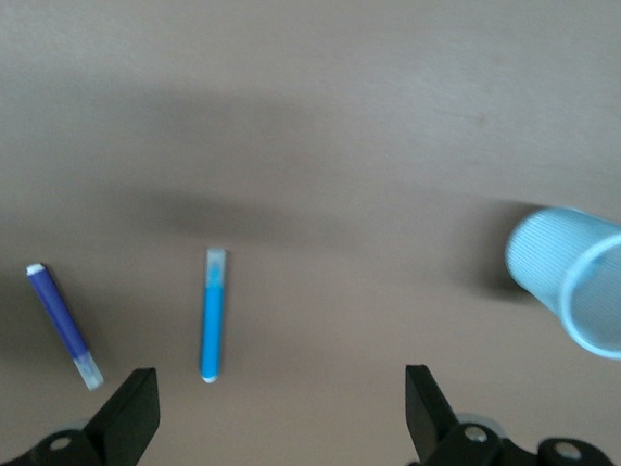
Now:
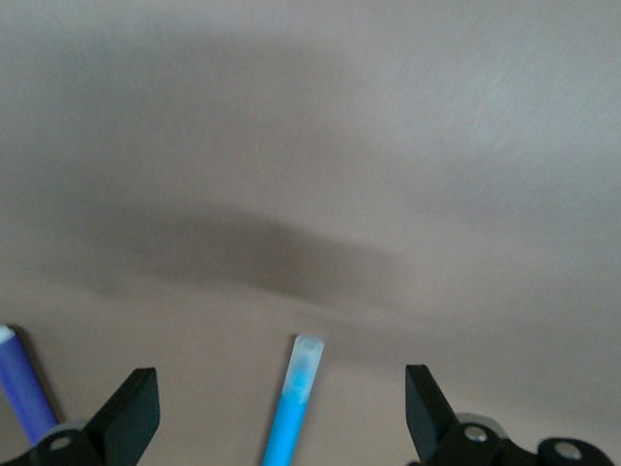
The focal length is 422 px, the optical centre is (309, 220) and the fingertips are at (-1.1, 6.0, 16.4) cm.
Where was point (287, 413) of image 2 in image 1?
[209, 296]
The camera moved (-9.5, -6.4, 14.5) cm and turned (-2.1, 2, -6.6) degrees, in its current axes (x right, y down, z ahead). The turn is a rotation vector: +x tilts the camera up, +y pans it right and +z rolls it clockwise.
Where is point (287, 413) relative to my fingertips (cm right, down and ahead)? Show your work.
In image 1: (209, 296)
Lens distortion: small
With the camera's turn undone = (209, 296) rotated by (2.1, -2, 6.6) degrees = (187, 268)
Disparity in y = 268 - 413 = -145 px
Pixels from centre = 268 - 220 = 48 px
Depth = (focal length * move down - pixels from centre * move ahead) / disparity = (422 * (-6.4) - 48 * 14.5) / (-145) = (-2700.8 - 696) / (-145) = -3396.8 / (-145) = 23.4 cm
Right of the camera = (x - centre x) * depth / focal length = (287 - 309) * 23.4 / 422 = -1.2 cm
Down from the camera = (y - centre y) * depth / focal length = (413 - 220) * 23.4 / 422 = 10.7 cm
From the fingertips = (right, down, depth) - fingertips = (-1.2, 10.7, 23.4) - (-1.1, 6.0, 16.4) = (-0.1, 4.7, 7.0) cm
Would closing now pinch that exact spot? no
